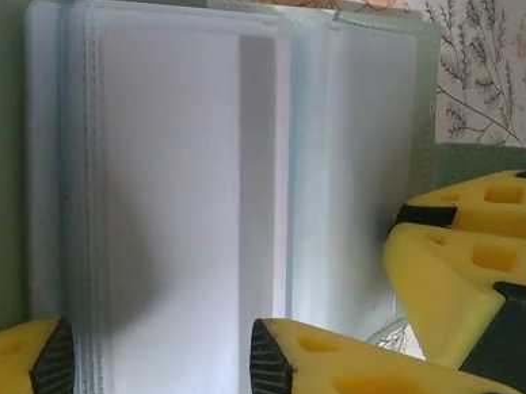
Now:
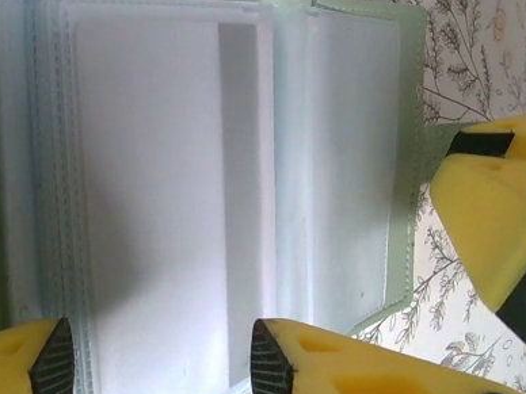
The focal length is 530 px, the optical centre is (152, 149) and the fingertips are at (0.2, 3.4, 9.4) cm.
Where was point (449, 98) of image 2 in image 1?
[475, 109]
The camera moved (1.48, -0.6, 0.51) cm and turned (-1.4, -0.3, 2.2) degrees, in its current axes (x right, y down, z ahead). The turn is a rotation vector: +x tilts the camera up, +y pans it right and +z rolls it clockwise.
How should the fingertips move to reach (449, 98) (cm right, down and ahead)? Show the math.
In image 1: (475, 109)
Lens distortion: small
With the camera's turn undone = (475, 109) rotated by (1.4, 0.3, -2.2) degrees = (478, 83)
Parallax in x = 478 - 449 = 29 px
Pixels from centre = 478 - 152 = 326 px
Depth = (focal length * move right - pixels from centre * move ahead) / parallax = (530 * 1.48 - 326 * 0.51) / 29 = (784.4 - 166.26) / 29 = 618.14 / 29 = 21.3 cm
Right of the camera ~ 12.1 cm
Down from the camera ~ -2.1 cm
From the fingertips = (right, down, depth) - fingertips = (12.1, -2.1, 21.3) - (0.2, 3.4, 9.4) = (11.9, -5.5, 11.9) cm
Is that point where the fingertips would close? no
